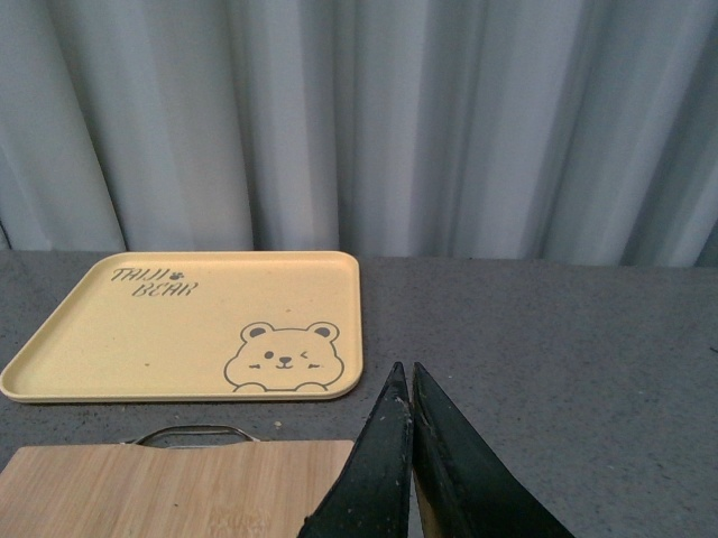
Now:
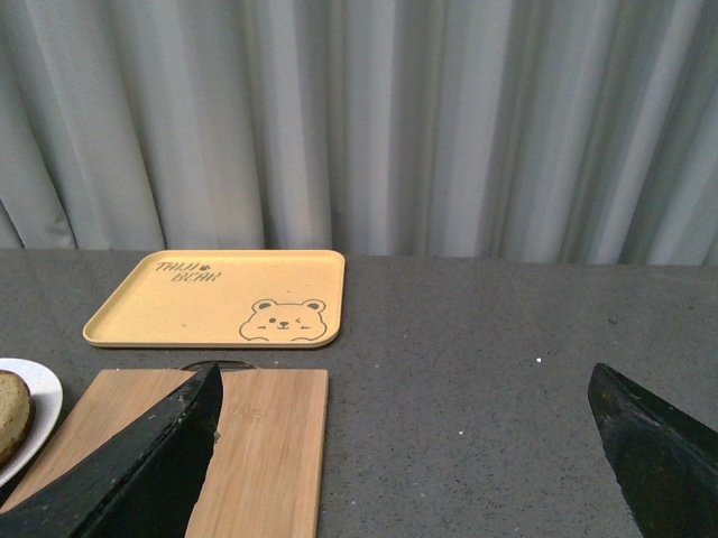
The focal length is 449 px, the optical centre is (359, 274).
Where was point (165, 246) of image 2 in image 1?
[125, 244]
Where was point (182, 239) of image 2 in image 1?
[147, 236]
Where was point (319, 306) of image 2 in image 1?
[330, 332]
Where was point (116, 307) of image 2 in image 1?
[54, 337]
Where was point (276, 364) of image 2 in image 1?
[278, 428]
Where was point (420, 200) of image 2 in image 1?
[450, 187]
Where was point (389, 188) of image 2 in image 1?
[415, 173]
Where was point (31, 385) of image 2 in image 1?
out of view
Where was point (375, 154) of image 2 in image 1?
[398, 127]
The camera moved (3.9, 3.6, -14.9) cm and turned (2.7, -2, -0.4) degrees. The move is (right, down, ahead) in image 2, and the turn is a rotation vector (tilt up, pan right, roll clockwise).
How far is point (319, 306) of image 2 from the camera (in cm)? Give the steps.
In image 1: (330, 332)
Lens distortion: small
Without the rotation = (330, 332) rotated by (-2.7, 2, 0.4) degrees = (345, 353)
Parallax in y = 353 − 306 = 47 px
Pixels from centre = 353 − 274 = 79 px
Depth = (focal length × move down − pixels from centre × move ahead) ÷ parallax = (449 × 3.6 − 79 × (-14.9)) ÷ 47 = (1616.4 − (-1177.1)) ÷ 47 = 2793.5 ÷ 47 = 59.4 cm
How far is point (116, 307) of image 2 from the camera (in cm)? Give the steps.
In image 1: (54, 337)
Lens distortion: small
Without the rotation = (54, 337) rotated by (-2.7, 2, 0.4) degrees = (74, 355)
Parallax in y = 355 − 307 = 48 px
Pixels from centre = 355 − 274 = 81 px
Depth = (focal length × move down − pixels from centre × move ahead) ÷ parallax = (449 × 3.6 − 81 × (-14.9)) ÷ 48 = (1616.4 − (-1206.9)) ÷ 48 = 2823.3 ÷ 48 = 58.8 cm
